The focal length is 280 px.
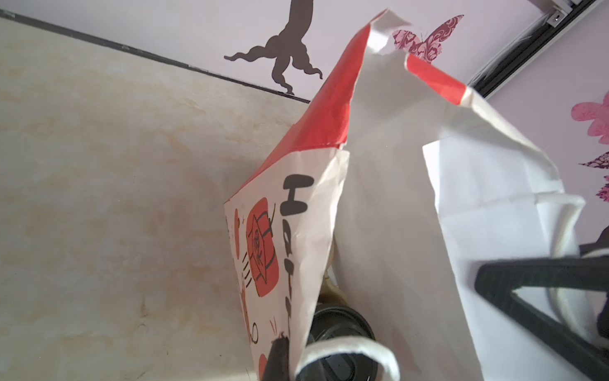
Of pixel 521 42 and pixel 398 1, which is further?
pixel 521 42

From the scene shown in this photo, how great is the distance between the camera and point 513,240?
14.6cm

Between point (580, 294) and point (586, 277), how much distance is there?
19 mm

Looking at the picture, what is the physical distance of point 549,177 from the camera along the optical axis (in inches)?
5.56

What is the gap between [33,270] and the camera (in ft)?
0.940

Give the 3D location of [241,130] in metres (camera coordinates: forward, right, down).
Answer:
(0.555, -0.127, -0.113)

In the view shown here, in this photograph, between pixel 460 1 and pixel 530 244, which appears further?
pixel 460 1

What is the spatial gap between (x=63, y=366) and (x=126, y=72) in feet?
1.454

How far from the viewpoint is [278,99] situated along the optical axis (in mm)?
669

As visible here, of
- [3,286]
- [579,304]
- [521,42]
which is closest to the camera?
[579,304]

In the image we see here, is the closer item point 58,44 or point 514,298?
point 514,298

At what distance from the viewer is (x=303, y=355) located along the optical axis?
79 mm

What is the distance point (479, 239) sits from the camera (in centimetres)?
15.4

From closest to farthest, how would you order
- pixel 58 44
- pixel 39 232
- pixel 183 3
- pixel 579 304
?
pixel 579 304, pixel 39 232, pixel 58 44, pixel 183 3

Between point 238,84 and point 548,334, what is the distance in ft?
2.074

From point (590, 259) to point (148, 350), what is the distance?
37.6 centimetres

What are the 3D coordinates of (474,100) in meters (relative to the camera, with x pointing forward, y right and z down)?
(0.132, 0.077, -0.038)

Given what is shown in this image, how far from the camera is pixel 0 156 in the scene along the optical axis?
1.074 ft

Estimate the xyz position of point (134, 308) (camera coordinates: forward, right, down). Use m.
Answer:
(0.315, -0.202, 0.132)

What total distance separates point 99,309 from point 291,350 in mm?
326

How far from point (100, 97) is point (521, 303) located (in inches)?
22.35

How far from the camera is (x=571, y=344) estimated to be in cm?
12.9

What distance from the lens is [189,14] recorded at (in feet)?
1.777
